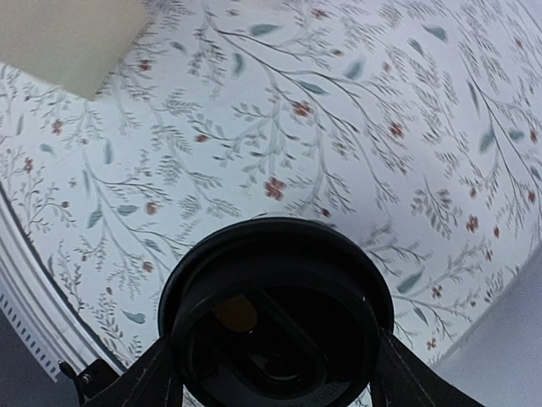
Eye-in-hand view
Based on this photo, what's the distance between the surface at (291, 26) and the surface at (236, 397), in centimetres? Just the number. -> 29.0
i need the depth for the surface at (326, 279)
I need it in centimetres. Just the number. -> 8.0
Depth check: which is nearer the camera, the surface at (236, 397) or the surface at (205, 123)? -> surface at (236, 397)
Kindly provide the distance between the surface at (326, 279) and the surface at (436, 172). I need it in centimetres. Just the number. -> 22.6
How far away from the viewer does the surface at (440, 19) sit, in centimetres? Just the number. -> 24.2
